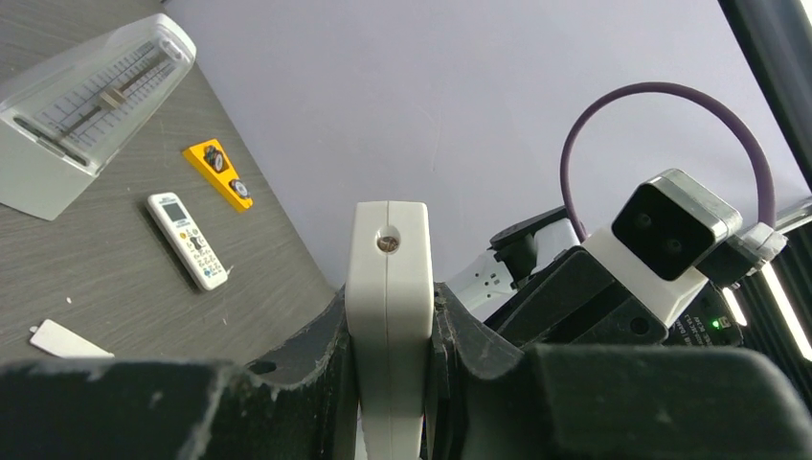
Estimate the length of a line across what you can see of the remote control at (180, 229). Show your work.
Physical size ~ 13.1 cm
Endpoints: (157, 194), (217, 286)
Apparent size = sqrt((217 - 157)**2 + (286 - 194)**2) = 110 px
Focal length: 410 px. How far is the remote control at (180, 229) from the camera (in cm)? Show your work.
Distance from the camera = focal length * physical size / apparent size = 410 * 13.1 / 110 = 48.8 cm
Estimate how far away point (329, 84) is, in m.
0.846
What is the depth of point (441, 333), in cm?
9.4
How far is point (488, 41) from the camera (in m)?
0.804
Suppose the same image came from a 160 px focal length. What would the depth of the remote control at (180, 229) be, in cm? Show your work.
Distance from the camera = focal length * physical size / apparent size = 160 * 13.1 / 110 = 19.1 cm
